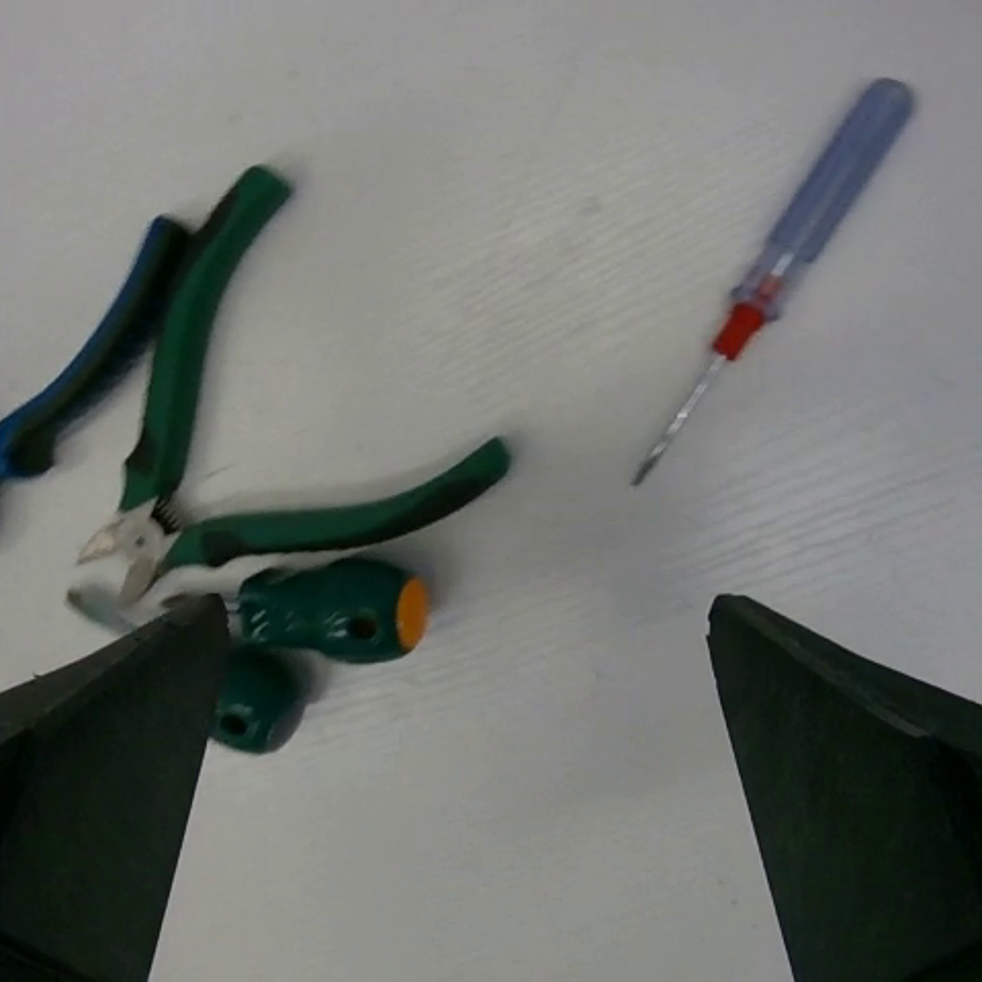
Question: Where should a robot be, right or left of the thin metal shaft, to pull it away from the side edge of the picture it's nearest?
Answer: left

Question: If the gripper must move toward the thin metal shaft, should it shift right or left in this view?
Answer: right

